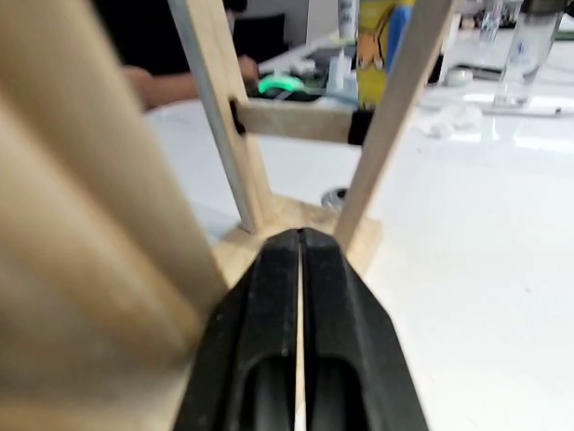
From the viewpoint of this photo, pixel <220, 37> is 21.0 cm away.
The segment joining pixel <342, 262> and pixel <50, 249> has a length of 6.6 cm.
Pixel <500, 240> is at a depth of 26.6 cm.
